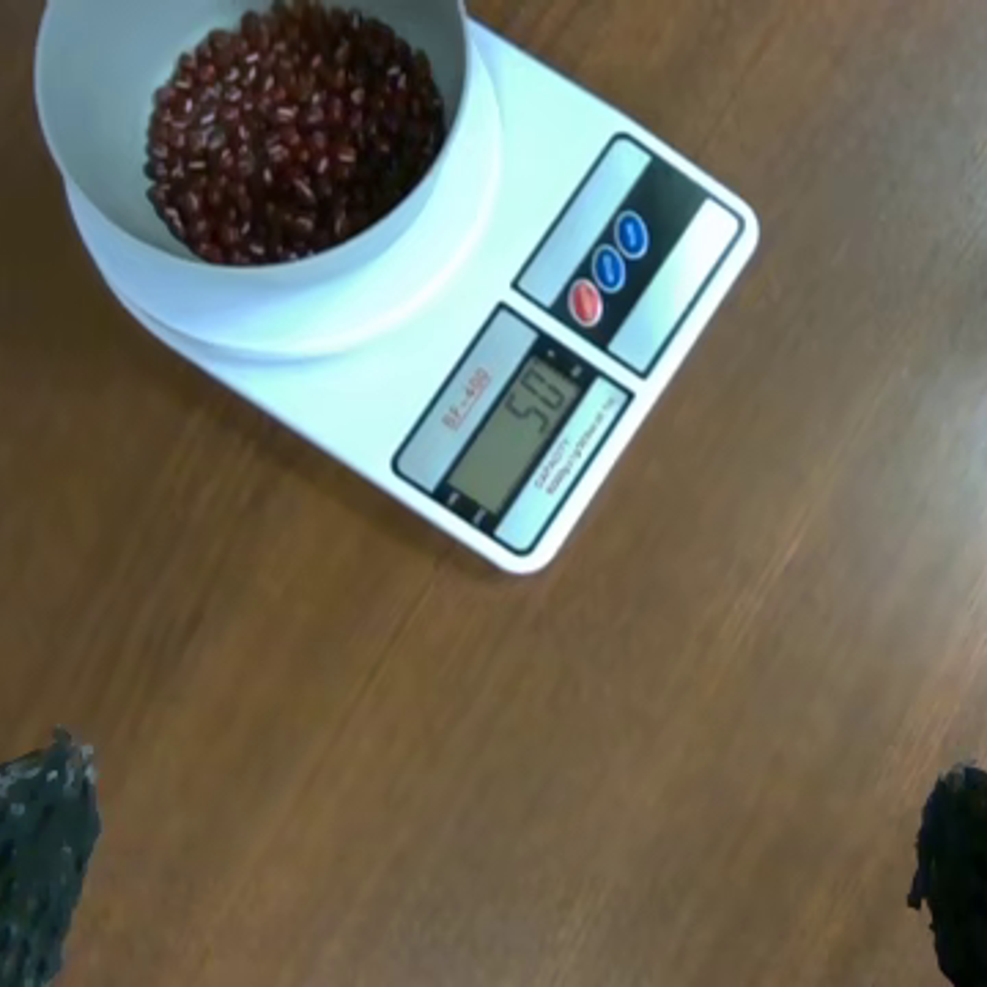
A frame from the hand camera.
what is distance of the scale seen at column 475, row 379 to the camera
No need to be exact. Answer: About 0.30 m.
Tell the distance of the fingers tips to the grey LCD display seen at column 541, row 396. No need to be exact. Answer: Around 0.22 m, I'd say.
I'm aiming for the scale seen at column 475, row 379: left or right from here? Answer: Left!
